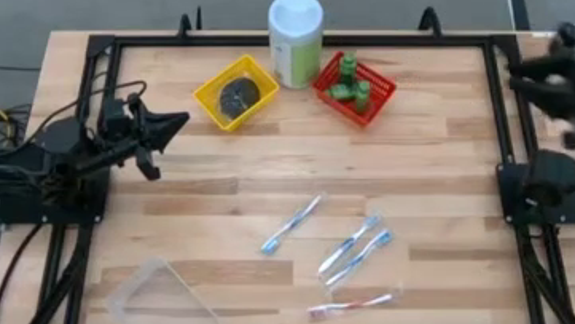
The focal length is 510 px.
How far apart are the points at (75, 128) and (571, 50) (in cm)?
72.2
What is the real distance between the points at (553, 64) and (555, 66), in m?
0.005
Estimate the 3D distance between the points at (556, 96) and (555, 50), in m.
0.07
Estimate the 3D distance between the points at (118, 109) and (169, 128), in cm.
9.4
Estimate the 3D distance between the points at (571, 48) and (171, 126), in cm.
62.2
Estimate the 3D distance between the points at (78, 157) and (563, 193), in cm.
83.6
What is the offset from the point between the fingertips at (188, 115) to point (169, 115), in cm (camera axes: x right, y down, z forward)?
-3.2, 0.0, -0.5
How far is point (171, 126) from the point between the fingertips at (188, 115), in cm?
3.6
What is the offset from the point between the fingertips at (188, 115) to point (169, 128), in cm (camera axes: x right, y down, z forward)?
-3.0, 2.2, -1.5
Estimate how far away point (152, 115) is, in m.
0.88
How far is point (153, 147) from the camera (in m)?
0.86
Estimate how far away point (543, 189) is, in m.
0.90
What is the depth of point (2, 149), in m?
0.84
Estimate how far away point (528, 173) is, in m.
0.93
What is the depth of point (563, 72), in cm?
67.8
